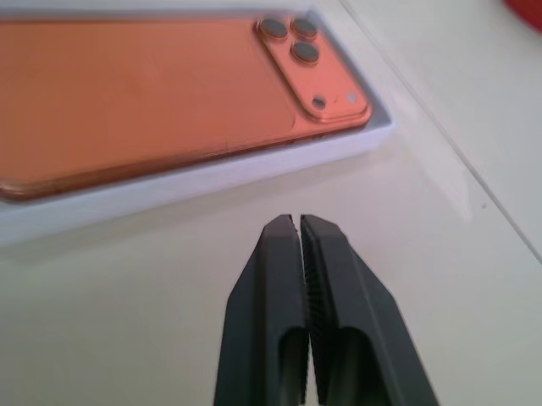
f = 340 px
Question: How far into the scene is pixel (311,28), counting from the camera in centimeters? Round it. Leave out the unit.
Answer: 19

Question: What's the z-distance of pixel (297,83) from the camera in centimeters? Round it. Leave out the unit.
Answer: 17

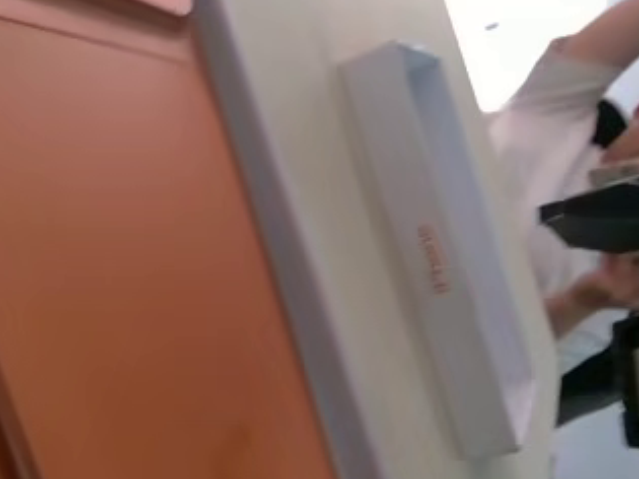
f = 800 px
Question: How far into the scene is the lid near (437,268), counting from the camera in centimeters? Round it. Leave out the unit.
Answer: 37

Question: What's the z-distance of pixel (82,86) from the camera in centimeters? Round it. Leave out the unit.
Answer: 10

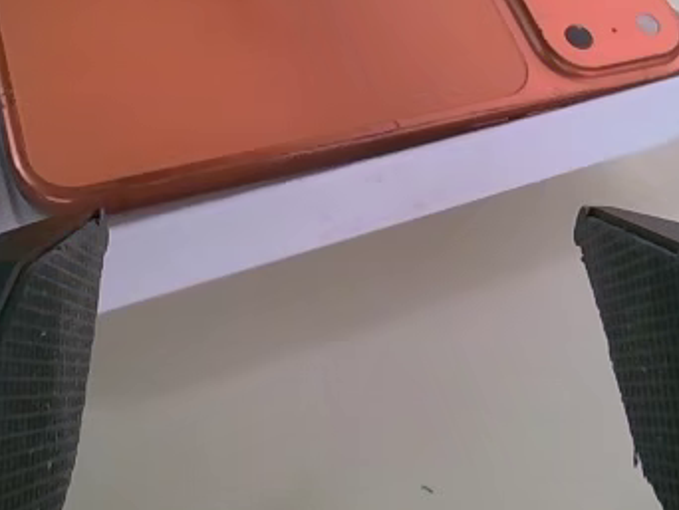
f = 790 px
Question: How far into the scene is the white box near (306,213), counting from the camera in centimeters? Round it. Leave out the unit.
Answer: 15

Question: What's the z-distance of pixel (318,245) from the camera in centimeters? Round it. Leave out the unit.
Answer: 16

